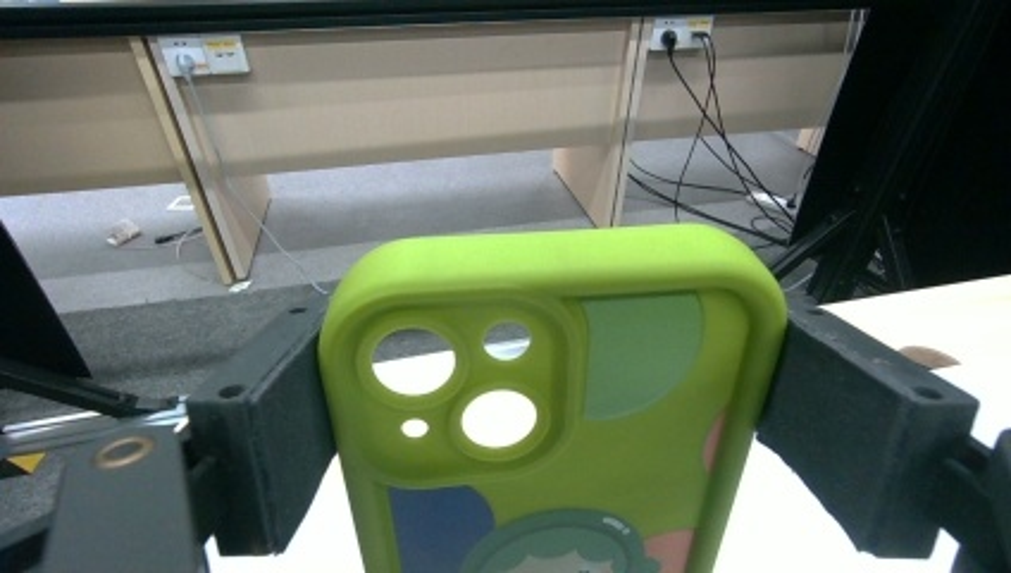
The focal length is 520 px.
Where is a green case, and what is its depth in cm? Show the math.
Position in the image: (542, 459)
Edge pixels: (327, 398), (764, 398)
Apparent size = 764 − 327 = 437 px
Real size ≈ 7.4 cm
Depth = focal length × real size / apparent size = 520 × 7.4 / 437 = 8.8 cm
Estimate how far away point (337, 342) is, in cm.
7.9
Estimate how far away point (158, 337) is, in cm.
135.5
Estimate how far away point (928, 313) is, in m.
0.439
